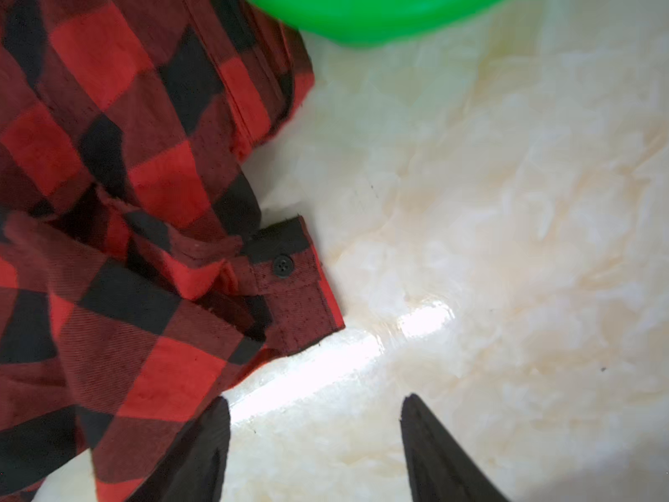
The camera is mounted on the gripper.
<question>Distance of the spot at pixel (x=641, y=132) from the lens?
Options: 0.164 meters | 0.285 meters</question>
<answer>0.164 meters</answer>
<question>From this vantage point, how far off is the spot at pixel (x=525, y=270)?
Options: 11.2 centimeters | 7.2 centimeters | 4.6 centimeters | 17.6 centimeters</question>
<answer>17.6 centimeters</answer>
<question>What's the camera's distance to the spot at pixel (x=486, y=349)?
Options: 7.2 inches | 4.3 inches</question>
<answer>7.2 inches</answer>
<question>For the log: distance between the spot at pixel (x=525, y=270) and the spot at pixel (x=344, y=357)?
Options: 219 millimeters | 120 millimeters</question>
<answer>120 millimeters</answer>
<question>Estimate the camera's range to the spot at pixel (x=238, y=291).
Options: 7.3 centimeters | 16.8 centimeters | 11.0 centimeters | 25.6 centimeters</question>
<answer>16.8 centimeters</answer>
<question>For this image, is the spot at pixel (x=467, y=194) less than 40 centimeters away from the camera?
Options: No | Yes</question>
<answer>Yes</answer>
